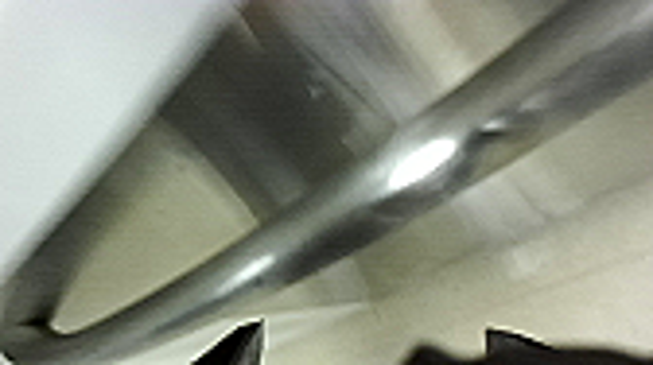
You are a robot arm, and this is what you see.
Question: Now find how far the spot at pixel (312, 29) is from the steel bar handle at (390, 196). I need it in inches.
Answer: Roughly 3.2 in in a straight line.

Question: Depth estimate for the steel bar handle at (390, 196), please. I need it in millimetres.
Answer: I'd estimate 131 mm.

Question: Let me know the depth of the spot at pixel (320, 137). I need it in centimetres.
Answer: Around 20.6 cm.

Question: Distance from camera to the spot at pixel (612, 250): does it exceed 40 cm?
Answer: Yep

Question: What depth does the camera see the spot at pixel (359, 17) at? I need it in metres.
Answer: 0.154 m from the camera.

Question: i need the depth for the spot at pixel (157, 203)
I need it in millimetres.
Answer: 221 mm or so.

